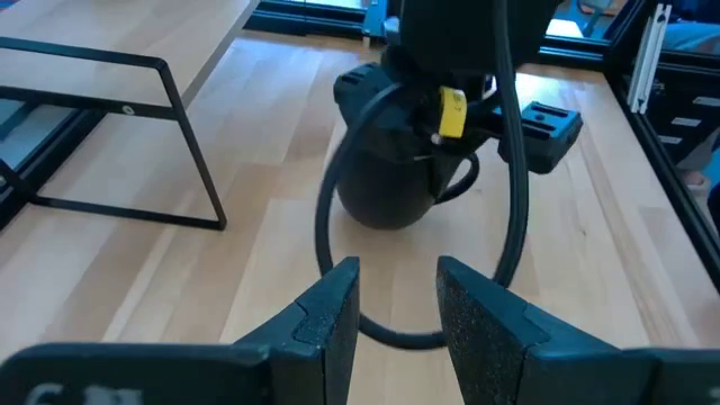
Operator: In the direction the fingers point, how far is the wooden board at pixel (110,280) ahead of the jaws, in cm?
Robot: 18.8 centimeters
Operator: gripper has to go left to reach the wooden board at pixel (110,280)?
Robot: yes
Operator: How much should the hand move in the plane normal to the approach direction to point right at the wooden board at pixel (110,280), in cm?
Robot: 24.1 centimeters left / 12.1 centimeters down
